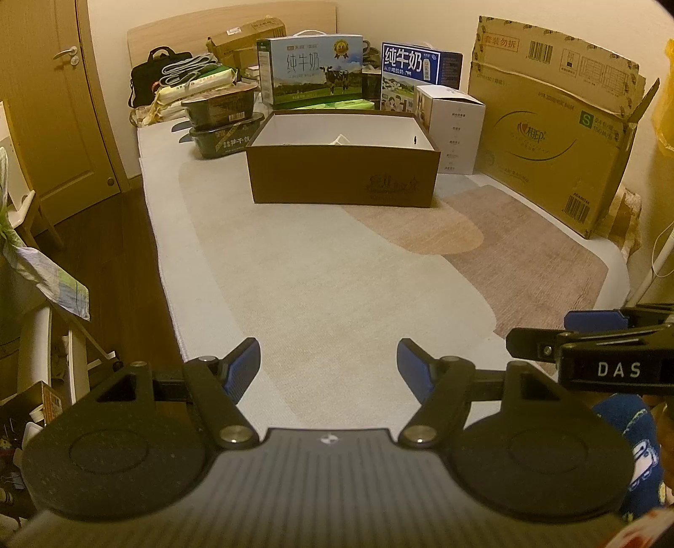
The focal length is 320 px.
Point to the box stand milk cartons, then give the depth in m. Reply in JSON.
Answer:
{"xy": [311, 69], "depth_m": 0.717}

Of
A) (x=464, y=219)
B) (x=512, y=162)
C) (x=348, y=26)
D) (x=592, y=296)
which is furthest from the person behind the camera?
(x=348, y=26)

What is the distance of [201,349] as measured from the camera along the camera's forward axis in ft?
1.17

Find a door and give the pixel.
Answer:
(51, 105)

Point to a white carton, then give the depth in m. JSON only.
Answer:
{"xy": [453, 129], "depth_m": 0.608}

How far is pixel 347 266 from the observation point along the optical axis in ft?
1.51

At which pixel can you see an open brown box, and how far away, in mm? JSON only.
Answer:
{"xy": [342, 176], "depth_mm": 537}

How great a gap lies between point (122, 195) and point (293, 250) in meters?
1.71

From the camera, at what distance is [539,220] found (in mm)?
554

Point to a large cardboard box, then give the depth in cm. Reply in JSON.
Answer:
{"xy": [555, 126], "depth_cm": 47.0}

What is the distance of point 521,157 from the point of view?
0.58 meters

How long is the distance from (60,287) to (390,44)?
3.533 ft

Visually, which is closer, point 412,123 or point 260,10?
point 412,123

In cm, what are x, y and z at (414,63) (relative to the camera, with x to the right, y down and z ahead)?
(22.5, -53.4, 68.1)

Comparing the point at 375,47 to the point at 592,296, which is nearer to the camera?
the point at 592,296

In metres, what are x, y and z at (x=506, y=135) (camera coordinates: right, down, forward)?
(0.407, -0.301, 0.593)

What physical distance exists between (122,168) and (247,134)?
4.478 ft

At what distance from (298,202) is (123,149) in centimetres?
162.7

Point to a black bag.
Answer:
(153,78)

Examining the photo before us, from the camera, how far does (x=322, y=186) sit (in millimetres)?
556

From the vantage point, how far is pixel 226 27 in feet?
4.37

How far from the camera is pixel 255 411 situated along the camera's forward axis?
11.88 inches

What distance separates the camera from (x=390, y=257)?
475 millimetres
